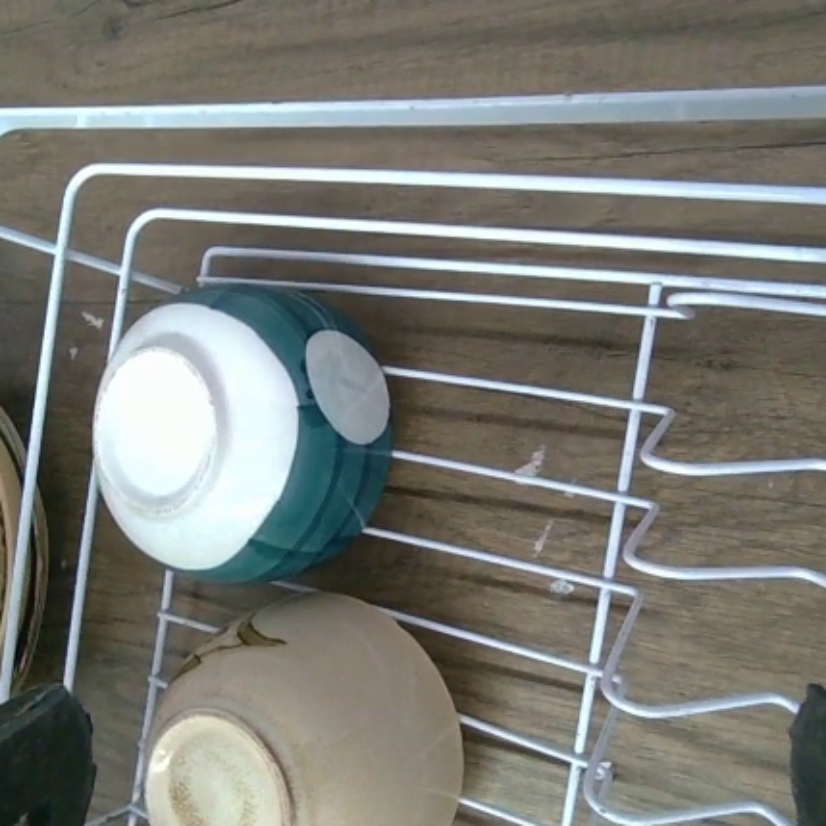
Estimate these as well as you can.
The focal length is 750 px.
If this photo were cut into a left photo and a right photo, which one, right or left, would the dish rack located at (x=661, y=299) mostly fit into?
right

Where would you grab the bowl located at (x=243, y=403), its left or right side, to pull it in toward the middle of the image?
right

